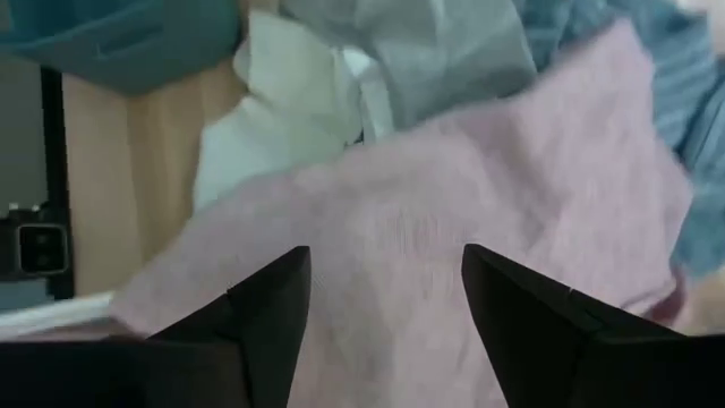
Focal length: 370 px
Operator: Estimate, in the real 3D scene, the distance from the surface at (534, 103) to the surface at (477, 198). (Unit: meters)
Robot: 0.068
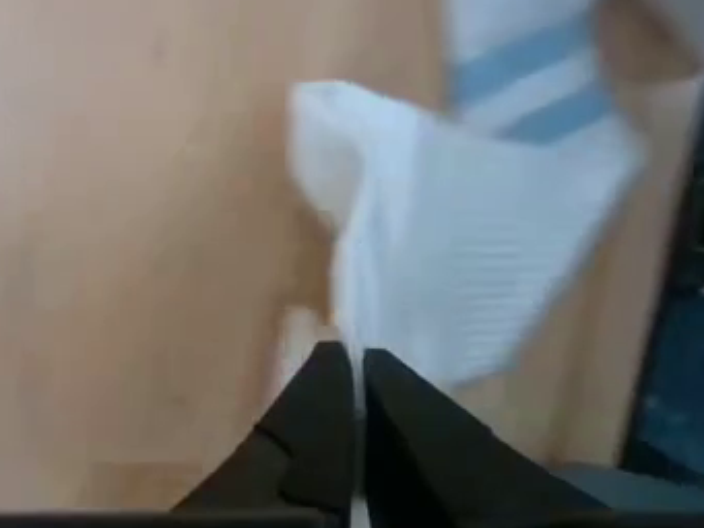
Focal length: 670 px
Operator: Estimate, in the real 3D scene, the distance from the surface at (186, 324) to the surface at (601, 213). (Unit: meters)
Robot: 0.213
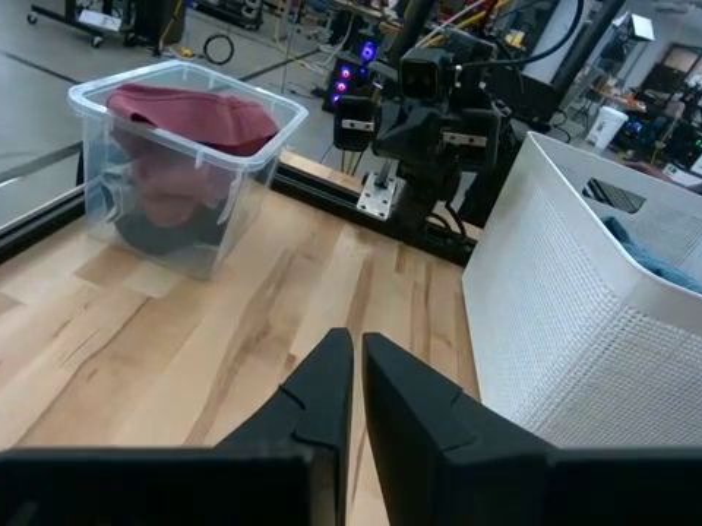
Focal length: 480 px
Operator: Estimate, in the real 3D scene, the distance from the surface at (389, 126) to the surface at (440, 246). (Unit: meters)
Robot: 0.193
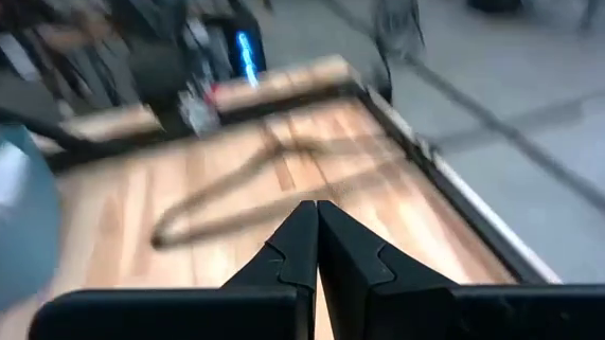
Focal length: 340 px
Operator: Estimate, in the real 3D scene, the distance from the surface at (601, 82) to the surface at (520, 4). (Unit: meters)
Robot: 1.165
